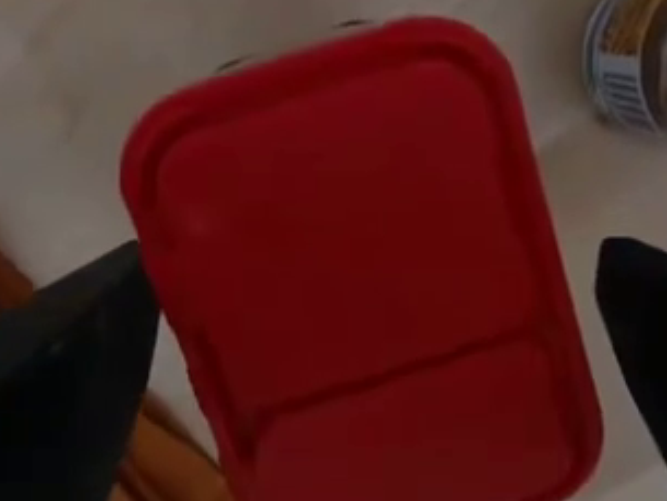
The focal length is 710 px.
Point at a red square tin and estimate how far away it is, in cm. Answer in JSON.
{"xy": [359, 274], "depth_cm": 8.2}
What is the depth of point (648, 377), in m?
0.09
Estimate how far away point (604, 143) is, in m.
0.17
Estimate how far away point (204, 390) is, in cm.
8.5
